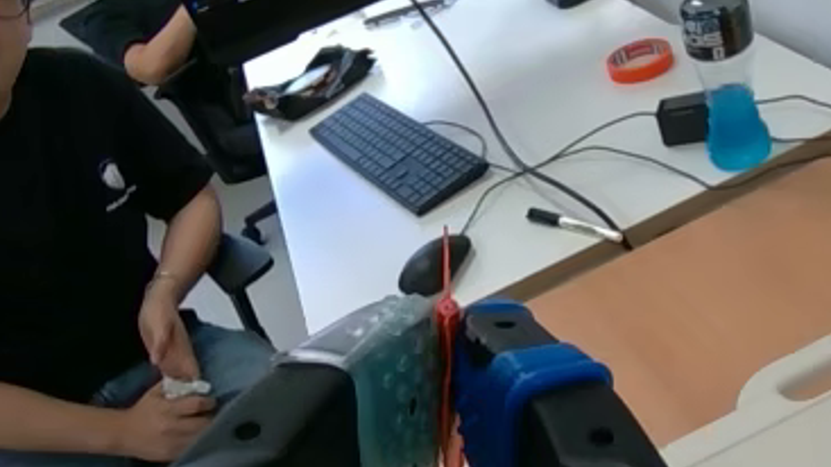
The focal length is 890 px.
### I'm curious how long the blue solution at x=737, y=125 is. Round it.
4 in

### In this image, is the blue solution at x=737, y=125 narrower than 1 in? (Y/N)
N

### Say which is more distant from the camera: the blue solution at x=737, y=125 or the keyboard at x=415, y=164.
the keyboard

